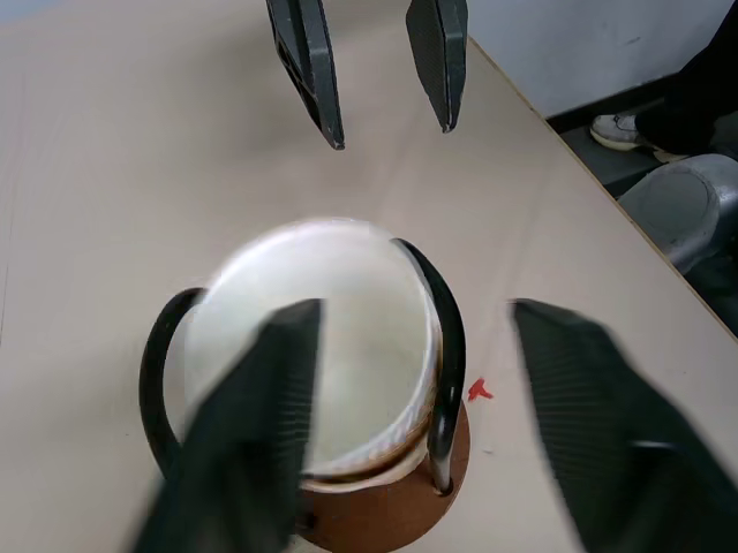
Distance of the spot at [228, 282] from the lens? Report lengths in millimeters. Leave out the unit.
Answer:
139
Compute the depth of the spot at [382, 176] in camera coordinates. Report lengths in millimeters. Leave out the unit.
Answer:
303
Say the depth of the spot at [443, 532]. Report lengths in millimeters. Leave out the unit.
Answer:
204
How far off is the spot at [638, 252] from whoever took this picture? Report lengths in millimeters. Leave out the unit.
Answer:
257
